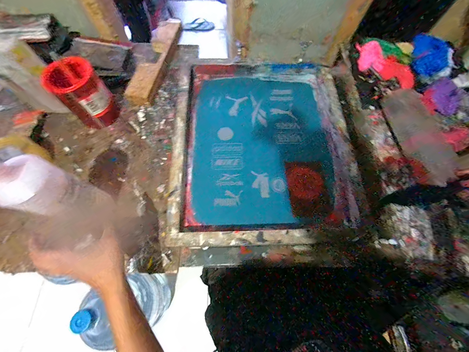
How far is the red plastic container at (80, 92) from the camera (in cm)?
53.1
